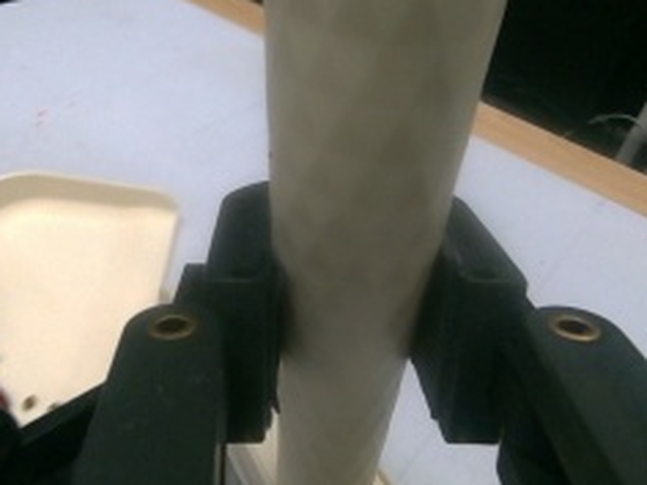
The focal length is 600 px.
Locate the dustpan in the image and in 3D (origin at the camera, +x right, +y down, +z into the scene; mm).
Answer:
(50,269), at (-138, 14, 295)

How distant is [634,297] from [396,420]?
0.574 ft

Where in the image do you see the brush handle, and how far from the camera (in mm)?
(374, 163), 67 mm

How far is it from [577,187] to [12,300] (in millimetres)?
366

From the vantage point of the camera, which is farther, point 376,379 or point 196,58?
point 196,58

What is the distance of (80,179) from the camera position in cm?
32.3

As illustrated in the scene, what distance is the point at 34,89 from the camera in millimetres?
420

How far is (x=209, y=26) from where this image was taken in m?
0.55

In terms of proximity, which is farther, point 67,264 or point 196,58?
point 196,58

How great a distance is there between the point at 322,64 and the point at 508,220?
0.35 m

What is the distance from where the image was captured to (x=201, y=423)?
0.185ft

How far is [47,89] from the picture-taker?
16.63 inches

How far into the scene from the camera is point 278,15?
62 millimetres

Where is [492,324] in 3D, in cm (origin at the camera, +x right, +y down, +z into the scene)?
(2.2, 1.1, 7.9)

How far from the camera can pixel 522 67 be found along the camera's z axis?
6.009 ft

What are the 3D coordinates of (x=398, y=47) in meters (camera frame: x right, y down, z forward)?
(0.007, -0.019, 0.058)

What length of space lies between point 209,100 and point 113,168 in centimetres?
11.2

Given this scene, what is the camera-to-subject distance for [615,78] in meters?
1.60

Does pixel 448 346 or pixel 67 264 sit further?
pixel 67 264
